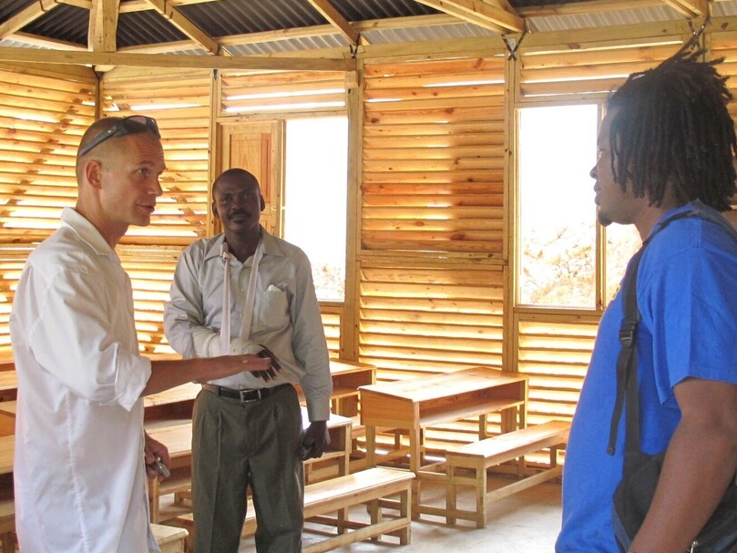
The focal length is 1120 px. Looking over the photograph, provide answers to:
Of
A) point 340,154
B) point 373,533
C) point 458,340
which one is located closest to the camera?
point 373,533

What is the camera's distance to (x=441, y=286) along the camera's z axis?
9372mm

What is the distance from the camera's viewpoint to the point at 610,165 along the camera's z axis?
206cm

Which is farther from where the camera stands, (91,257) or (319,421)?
(319,421)

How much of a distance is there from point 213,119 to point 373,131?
1691 millimetres

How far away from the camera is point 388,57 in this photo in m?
9.54

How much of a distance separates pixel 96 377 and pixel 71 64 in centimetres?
710

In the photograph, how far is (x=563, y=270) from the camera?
1787 centimetres

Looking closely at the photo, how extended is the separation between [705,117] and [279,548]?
296cm

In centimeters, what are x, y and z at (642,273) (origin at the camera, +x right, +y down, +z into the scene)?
(45, 0, 185)

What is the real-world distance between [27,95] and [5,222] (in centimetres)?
124

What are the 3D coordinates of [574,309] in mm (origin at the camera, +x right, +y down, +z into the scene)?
(1616, 258, 8917)

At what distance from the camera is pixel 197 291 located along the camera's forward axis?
4703mm

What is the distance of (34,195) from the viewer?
10.7 m

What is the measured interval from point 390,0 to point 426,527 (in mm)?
4551

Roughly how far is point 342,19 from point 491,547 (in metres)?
4.88

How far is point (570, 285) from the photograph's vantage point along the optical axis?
1783 cm

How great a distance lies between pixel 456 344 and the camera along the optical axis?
368 inches

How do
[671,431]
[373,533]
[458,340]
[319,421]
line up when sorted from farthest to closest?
[458,340]
[373,533]
[319,421]
[671,431]

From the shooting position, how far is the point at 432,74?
31.0 ft

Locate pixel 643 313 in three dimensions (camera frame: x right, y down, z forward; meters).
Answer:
(0.44, 0.06, 1.83)

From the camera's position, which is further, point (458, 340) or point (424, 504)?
point (458, 340)

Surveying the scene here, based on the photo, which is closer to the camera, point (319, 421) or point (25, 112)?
point (319, 421)
